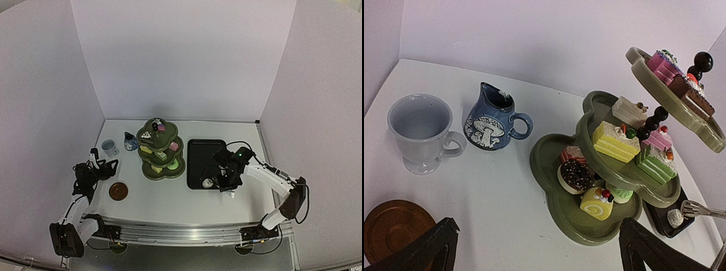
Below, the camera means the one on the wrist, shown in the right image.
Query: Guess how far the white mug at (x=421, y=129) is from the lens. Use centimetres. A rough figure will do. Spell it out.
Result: Twenty-five centimetres
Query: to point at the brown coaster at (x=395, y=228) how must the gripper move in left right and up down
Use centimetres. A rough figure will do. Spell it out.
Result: Eighteen centimetres to the left; ten centimetres down
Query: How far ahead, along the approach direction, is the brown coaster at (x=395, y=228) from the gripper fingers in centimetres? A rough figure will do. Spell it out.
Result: Four centimetres
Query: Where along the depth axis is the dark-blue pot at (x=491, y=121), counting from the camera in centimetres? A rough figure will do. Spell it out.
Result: Thirty-one centimetres
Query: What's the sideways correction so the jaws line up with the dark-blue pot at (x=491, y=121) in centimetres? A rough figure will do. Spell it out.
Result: Eight centimetres to the left
